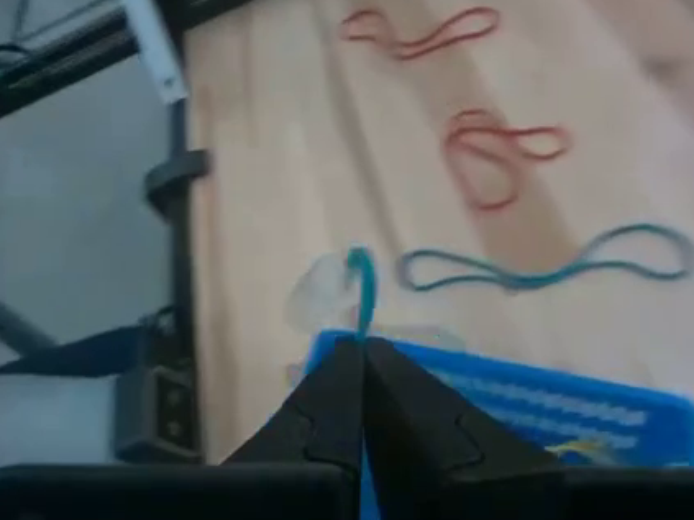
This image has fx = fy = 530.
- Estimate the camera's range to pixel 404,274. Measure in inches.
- 12.6 inches.
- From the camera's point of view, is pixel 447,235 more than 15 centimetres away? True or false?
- True.
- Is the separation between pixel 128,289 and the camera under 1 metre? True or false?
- False.
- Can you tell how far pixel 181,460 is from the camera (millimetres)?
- 275 millimetres.
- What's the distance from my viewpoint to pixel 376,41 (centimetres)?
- 44.5 centimetres.
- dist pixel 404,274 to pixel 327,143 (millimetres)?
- 132 millimetres.
